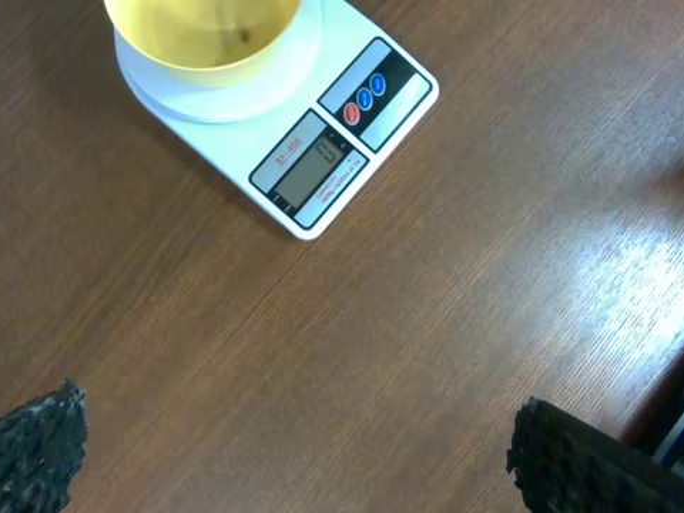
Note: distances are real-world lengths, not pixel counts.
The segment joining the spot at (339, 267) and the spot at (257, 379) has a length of 97 millimetres.
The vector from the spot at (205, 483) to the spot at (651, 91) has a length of 435 millimetres.
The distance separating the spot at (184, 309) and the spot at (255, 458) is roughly 112 millimetres.
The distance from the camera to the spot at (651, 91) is 370 millimetres.
